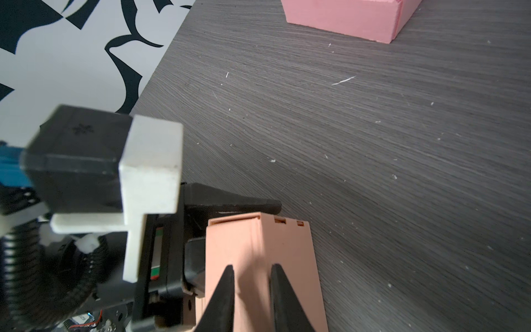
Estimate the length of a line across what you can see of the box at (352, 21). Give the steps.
Actual span ~ 14.8 cm
Edges: (287, 21), (406, 21)
Apparent span = 406 - 287 = 119 px
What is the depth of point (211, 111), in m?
0.31
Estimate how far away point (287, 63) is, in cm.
25.9
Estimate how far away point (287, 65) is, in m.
0.26
